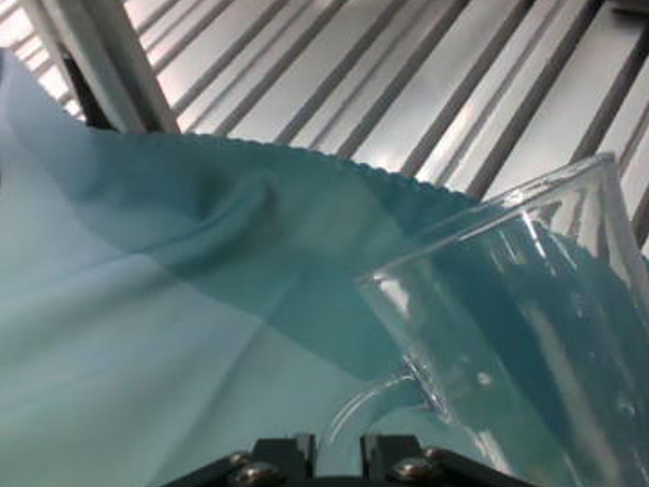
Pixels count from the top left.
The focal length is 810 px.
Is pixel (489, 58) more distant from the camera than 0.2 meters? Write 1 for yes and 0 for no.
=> 1
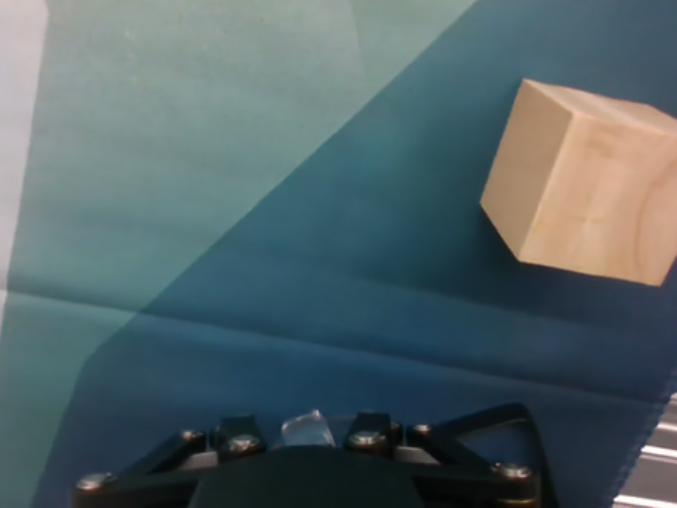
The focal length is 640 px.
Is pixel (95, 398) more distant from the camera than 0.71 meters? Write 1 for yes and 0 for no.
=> 0
